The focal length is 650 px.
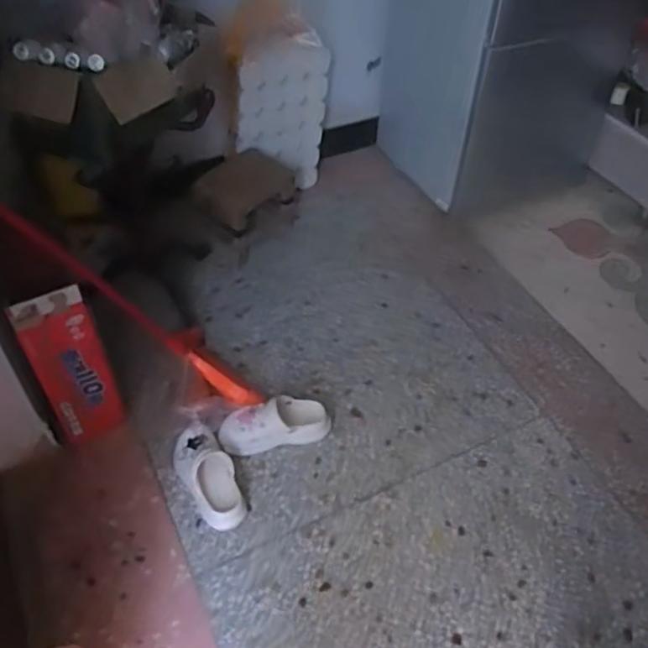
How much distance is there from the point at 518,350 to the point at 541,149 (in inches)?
29.83

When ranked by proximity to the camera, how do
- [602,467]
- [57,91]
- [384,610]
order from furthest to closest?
[602,467] → [384,610] → [57,91]

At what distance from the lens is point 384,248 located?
2.08 meters

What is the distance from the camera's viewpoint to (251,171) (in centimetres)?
189.9

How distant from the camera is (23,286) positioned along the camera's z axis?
1376 millimetres

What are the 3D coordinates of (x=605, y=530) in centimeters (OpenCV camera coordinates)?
(64.3, 47.2, 148.1)

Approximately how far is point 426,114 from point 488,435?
1178mm

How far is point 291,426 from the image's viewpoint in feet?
5.05

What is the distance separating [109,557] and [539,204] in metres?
1.71

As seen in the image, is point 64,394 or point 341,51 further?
point 341,51

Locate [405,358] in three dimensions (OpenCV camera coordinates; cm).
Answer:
(22.3, 9.6, 179.0)

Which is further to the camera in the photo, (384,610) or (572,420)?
(572,420)

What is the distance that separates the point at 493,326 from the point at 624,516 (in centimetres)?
61.3

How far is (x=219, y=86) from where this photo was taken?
196.4cm

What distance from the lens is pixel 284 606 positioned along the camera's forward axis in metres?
1.35

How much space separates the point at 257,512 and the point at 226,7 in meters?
1.46

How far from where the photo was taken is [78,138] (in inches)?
50.91

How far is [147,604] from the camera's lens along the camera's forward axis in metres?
1.35

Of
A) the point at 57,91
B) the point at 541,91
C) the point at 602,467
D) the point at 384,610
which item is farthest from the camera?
the point at 541,91

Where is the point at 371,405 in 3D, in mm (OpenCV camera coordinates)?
(123, 212, 1683)

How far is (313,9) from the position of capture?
2047mm

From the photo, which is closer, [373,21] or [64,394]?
[64,394]

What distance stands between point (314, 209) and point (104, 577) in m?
1.31
